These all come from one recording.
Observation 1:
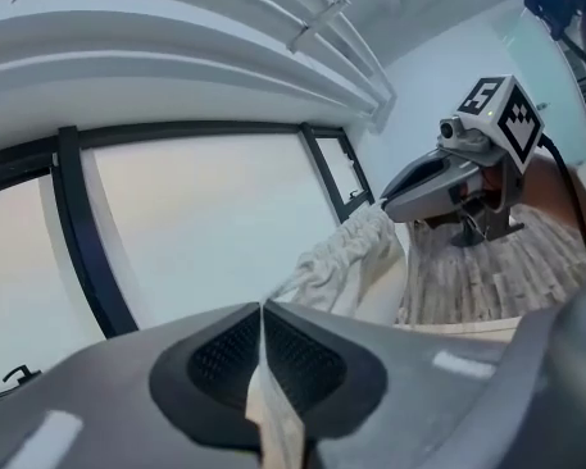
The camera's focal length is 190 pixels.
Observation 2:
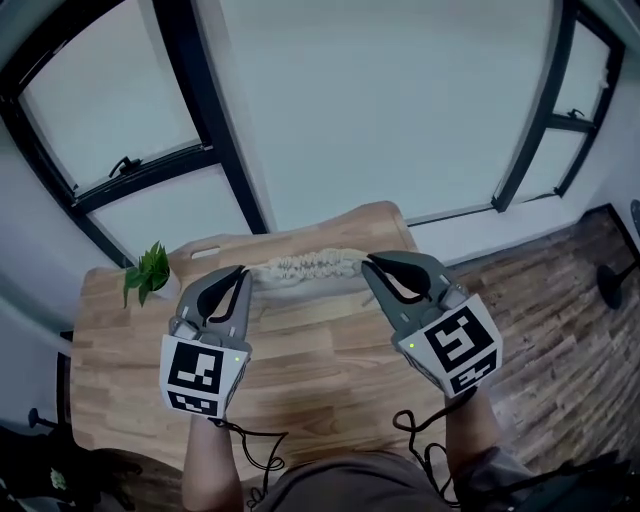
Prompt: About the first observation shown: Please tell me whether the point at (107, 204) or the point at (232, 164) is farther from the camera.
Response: That would be the point at (232, 164).

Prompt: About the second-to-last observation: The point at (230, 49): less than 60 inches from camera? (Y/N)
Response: Y

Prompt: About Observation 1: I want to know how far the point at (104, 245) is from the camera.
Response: 20.4 inches, roughly.

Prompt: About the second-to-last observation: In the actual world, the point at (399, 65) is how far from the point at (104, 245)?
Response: About 151.8 inches apart.

